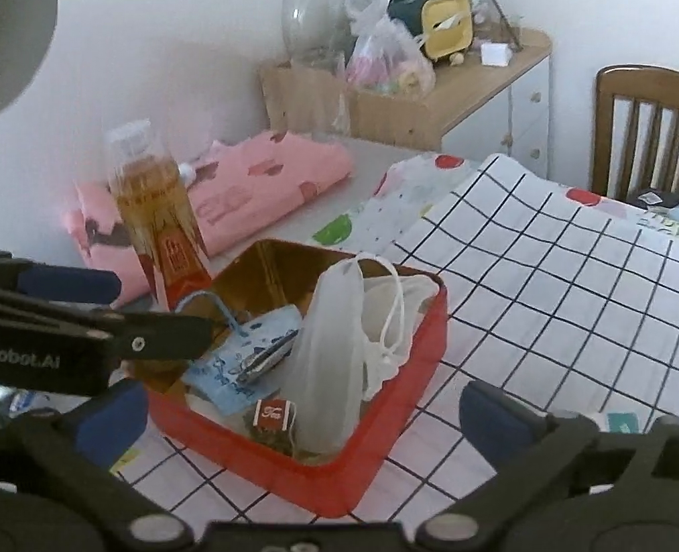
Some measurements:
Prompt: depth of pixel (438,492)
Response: 11.7 in

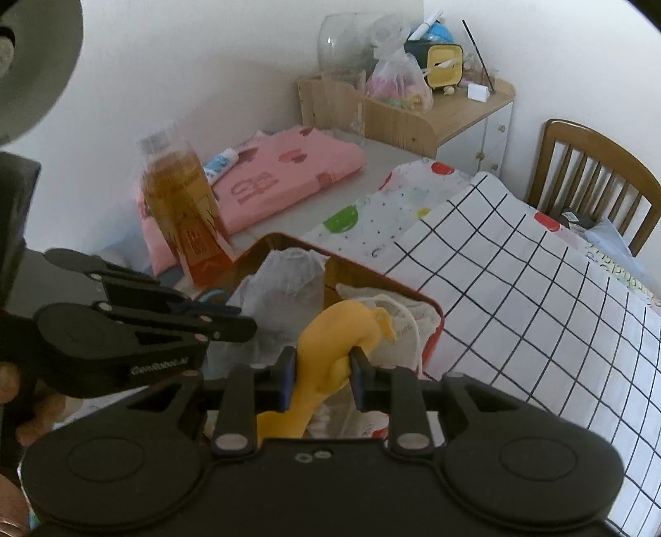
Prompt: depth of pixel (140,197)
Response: 18.0 in

